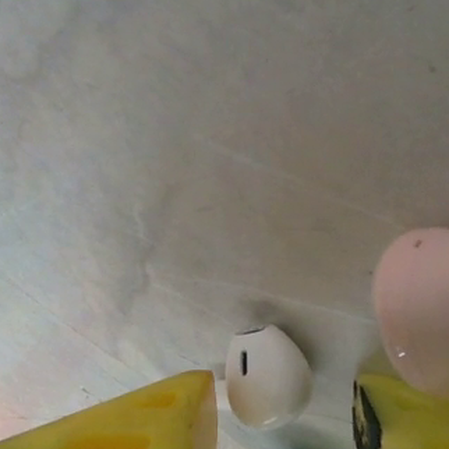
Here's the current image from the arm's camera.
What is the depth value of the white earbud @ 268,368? 3.4 in.
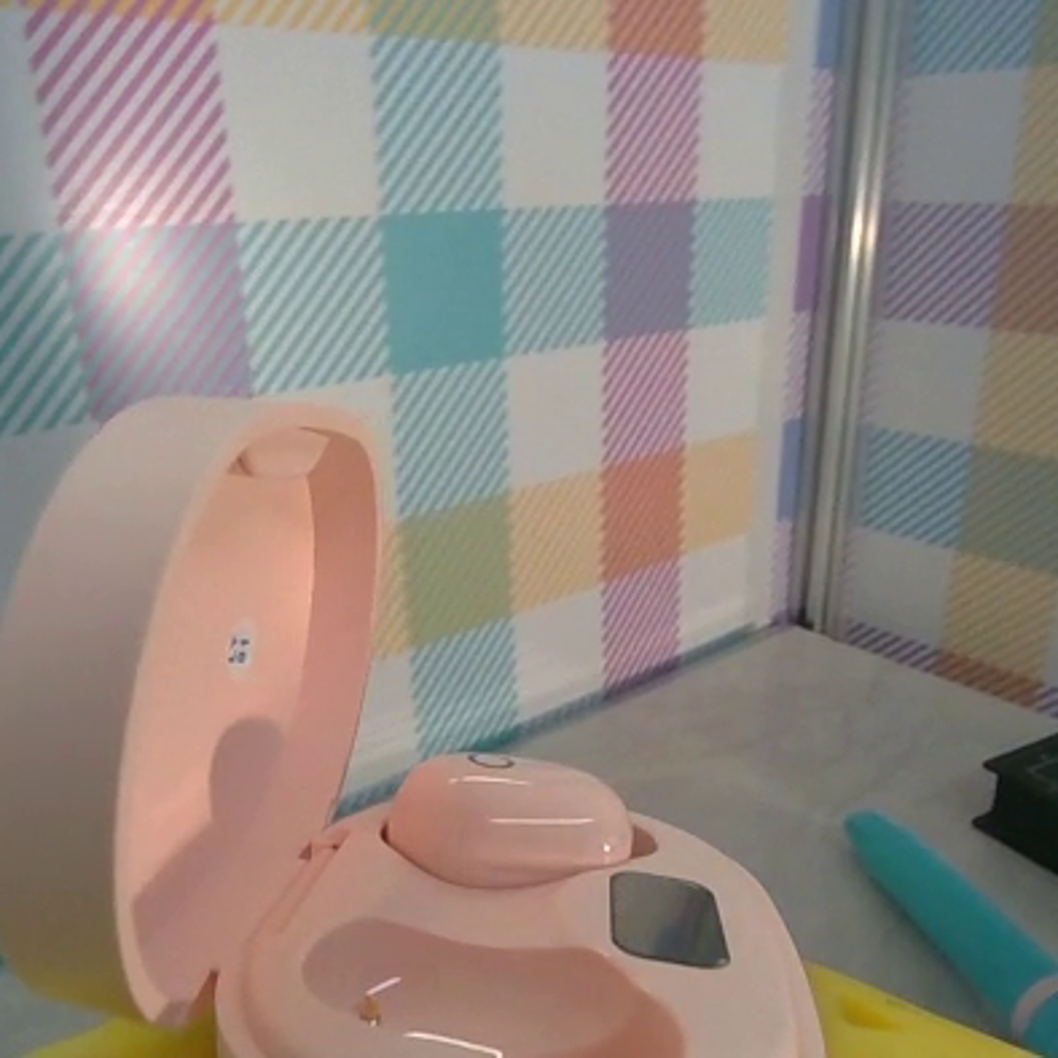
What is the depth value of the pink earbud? 3.3 in.
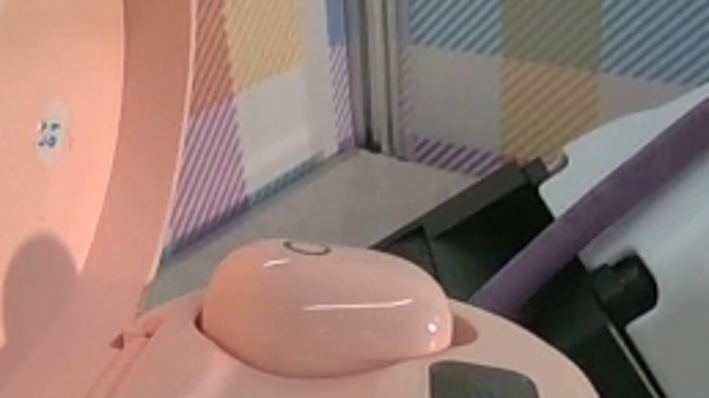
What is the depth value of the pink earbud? 3.4 in.
